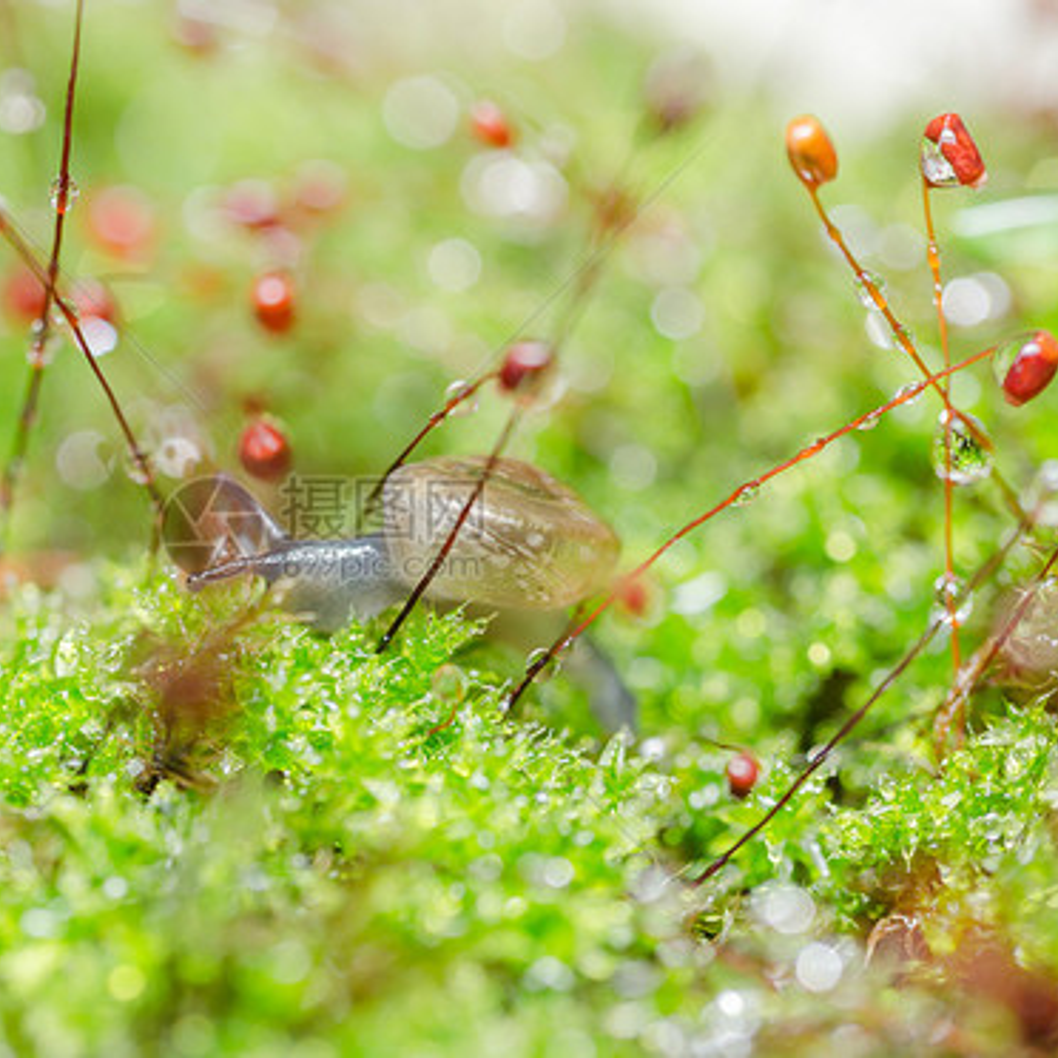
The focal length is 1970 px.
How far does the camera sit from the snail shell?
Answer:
about 60 millimetres
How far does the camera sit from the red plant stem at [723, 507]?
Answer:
about 61 millimetres
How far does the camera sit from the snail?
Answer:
about 61 millimetres
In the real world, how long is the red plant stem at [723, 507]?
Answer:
about 18 millimetres
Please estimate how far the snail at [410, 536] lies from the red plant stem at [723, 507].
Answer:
about 10 millimetres
